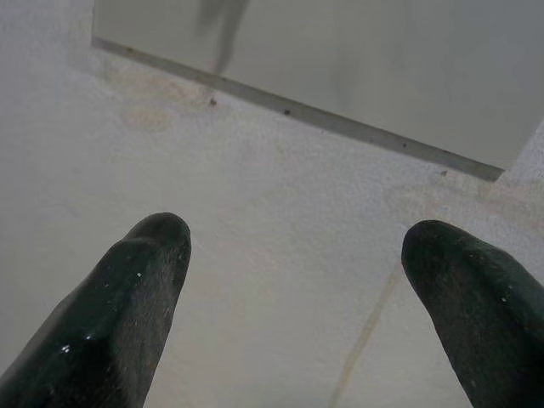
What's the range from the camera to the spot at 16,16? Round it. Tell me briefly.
The spot at 16,16 is at a depth of 0.24 meters.
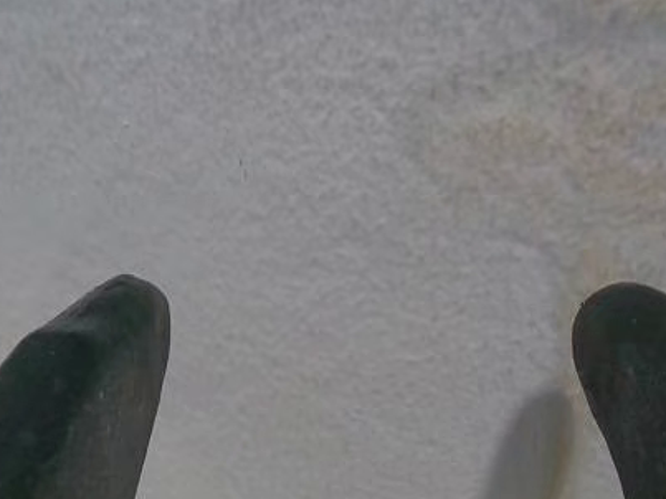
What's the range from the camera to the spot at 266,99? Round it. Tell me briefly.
The spot at 266,99 is at a depth of 0.13 meters.
